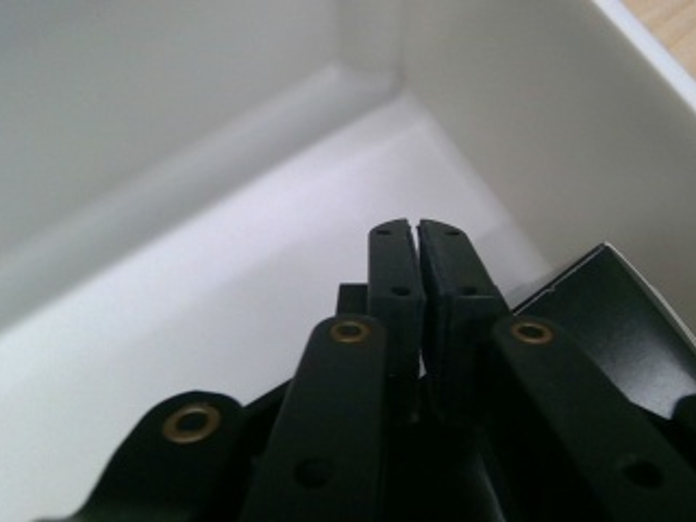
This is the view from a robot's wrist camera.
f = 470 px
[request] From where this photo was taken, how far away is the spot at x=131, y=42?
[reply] 4.8 inches
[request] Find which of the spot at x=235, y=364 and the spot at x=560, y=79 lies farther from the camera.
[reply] The spot at x=235, y=364
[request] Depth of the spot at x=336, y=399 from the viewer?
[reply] 2.4 inches
